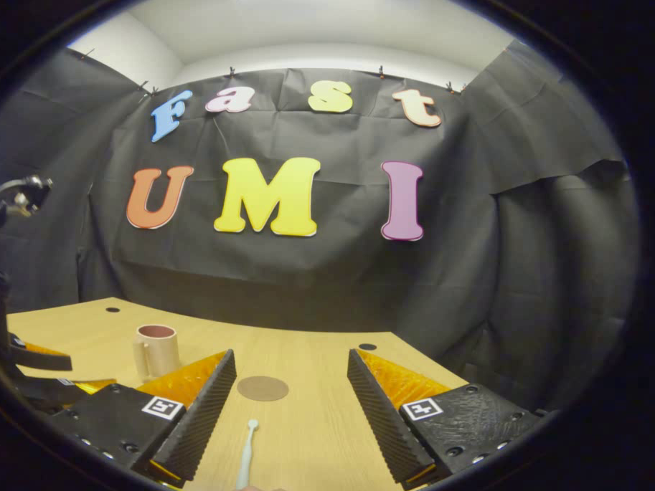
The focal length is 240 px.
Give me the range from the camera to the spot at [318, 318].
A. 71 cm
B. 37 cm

A

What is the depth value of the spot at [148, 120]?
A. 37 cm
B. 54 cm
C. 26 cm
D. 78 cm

D

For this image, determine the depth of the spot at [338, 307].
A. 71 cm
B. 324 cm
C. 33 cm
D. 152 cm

A

